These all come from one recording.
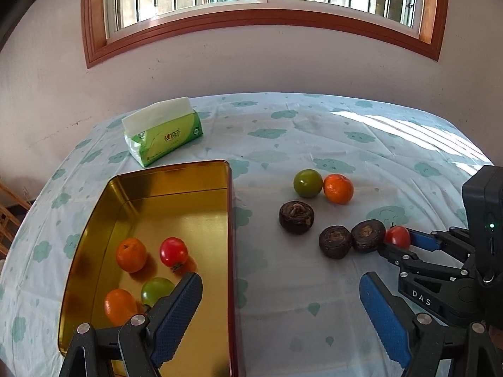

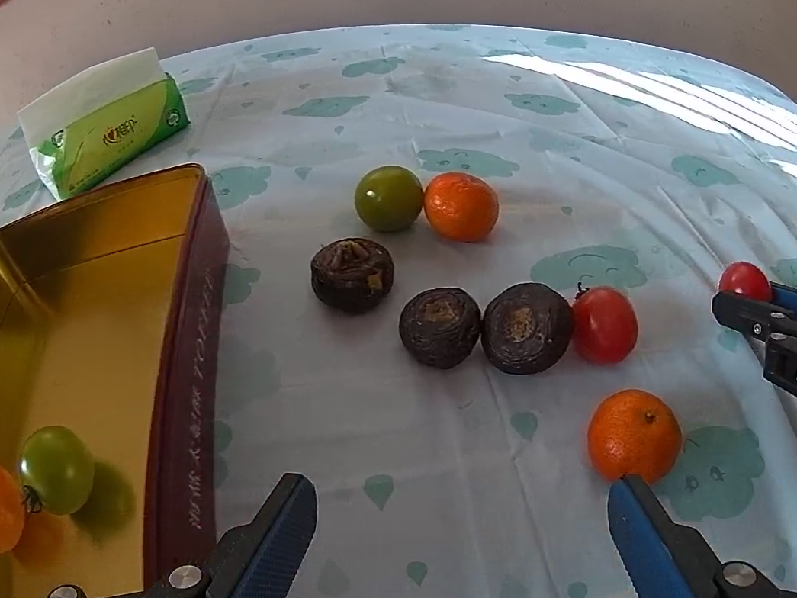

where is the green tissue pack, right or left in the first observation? left
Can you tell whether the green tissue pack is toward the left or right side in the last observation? left
